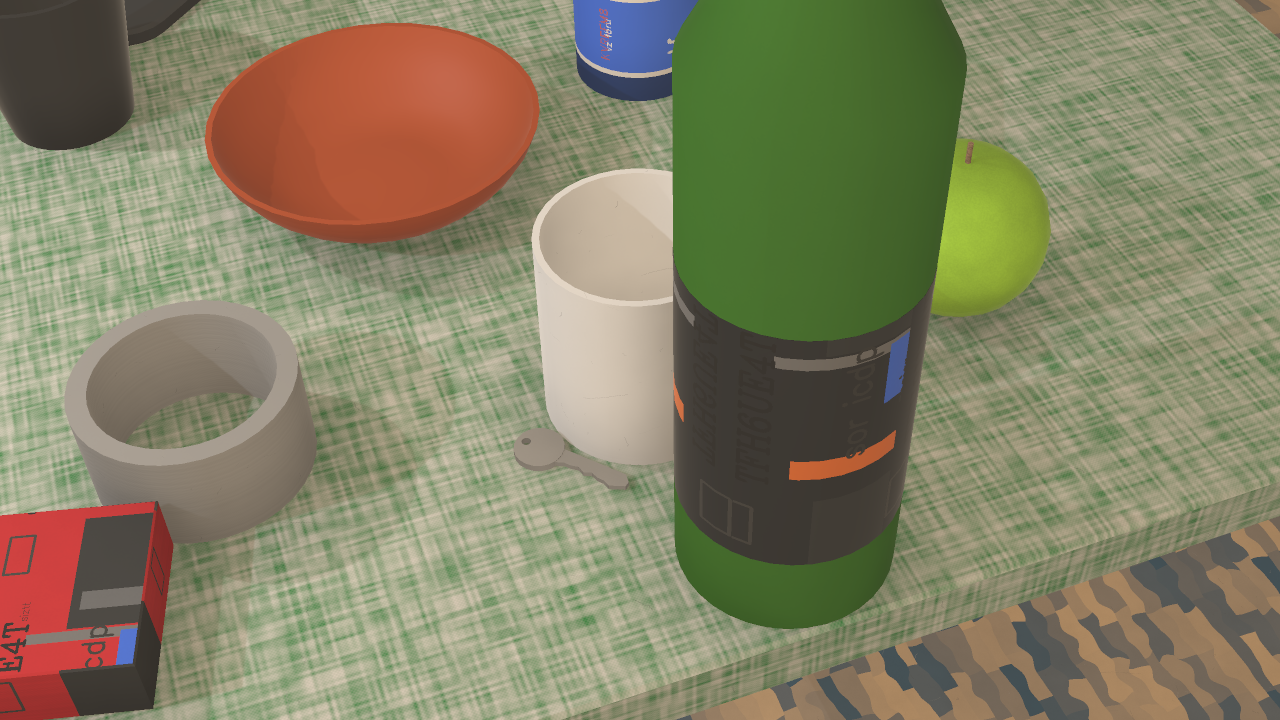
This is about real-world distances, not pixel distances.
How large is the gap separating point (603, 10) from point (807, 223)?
15.03 inches

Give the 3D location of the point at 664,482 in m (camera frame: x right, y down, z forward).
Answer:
(0.010, 0.051, 0.671)

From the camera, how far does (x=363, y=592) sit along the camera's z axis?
63.4cm

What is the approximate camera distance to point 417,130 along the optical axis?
2.743ft

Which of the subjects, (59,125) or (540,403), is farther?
(59,125)

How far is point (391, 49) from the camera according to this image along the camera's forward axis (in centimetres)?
84.3

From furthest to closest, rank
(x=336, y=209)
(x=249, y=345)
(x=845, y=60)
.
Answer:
(x=336, y=209), (x=249, y=345), (x=845, y=60)

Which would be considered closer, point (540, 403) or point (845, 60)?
point (845, 60)

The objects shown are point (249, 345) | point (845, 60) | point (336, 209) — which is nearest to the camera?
point (845, 60)

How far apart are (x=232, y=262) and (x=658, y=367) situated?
24.9cm

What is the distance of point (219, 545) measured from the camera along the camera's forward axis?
0.652m

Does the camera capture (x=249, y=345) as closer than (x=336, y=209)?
Yes

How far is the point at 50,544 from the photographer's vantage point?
61.6 centimetres

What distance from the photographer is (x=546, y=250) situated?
66.2 cm

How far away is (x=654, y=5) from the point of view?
817 mm

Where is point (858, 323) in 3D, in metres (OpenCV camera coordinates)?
(0.068, -0.011, 0.505)

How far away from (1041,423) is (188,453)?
0.353 m

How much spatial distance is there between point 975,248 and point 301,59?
1.198 feet

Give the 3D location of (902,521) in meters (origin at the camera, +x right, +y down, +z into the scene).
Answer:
(0.106, 0.065, 0.654)

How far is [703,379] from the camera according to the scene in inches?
21.40

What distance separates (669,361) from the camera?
2.089 ft

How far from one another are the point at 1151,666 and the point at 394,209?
82.4 cm

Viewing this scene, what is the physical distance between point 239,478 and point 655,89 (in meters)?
0.333
